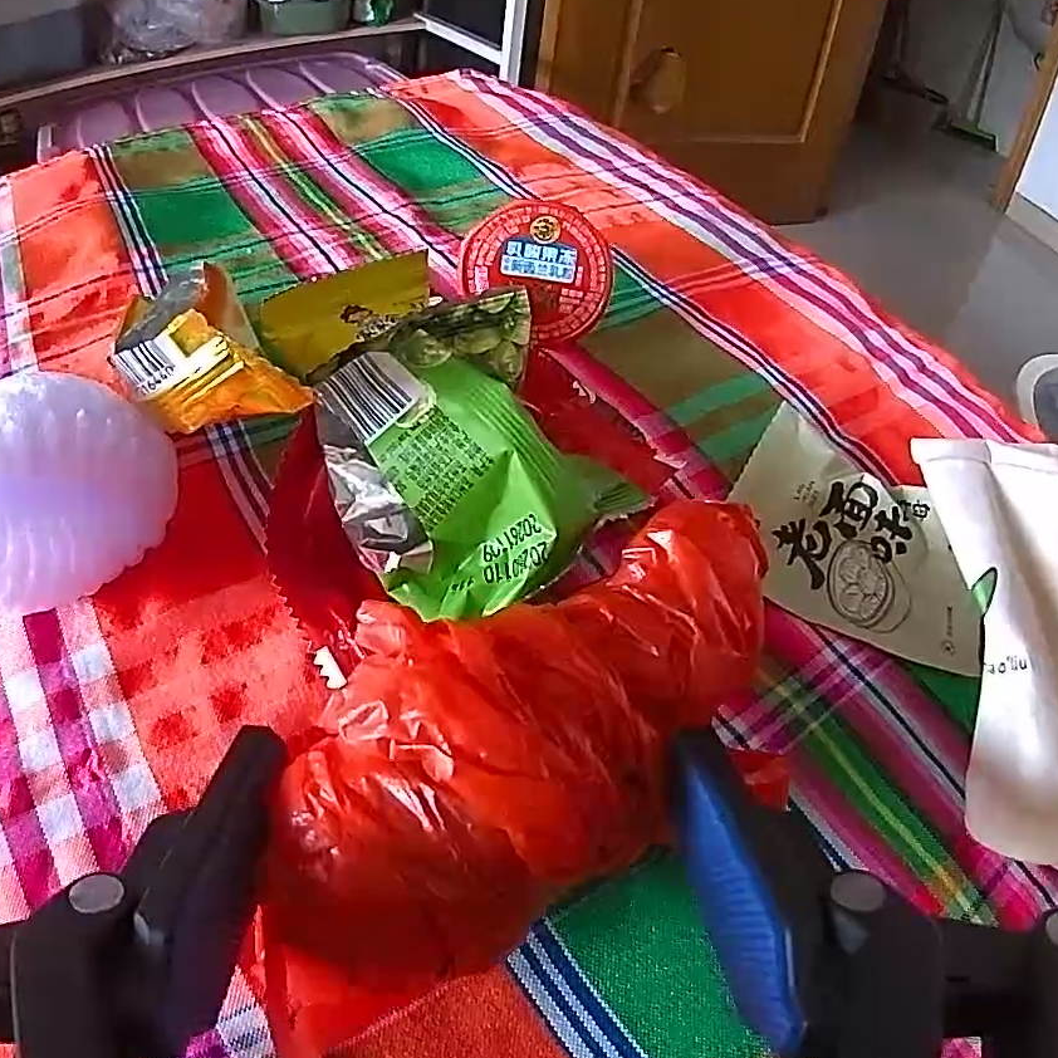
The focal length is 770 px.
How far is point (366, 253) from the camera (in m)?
0.269
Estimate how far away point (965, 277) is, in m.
1.571
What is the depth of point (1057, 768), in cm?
10.4
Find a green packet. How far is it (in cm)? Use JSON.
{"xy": [505, 507], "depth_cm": 14.8}
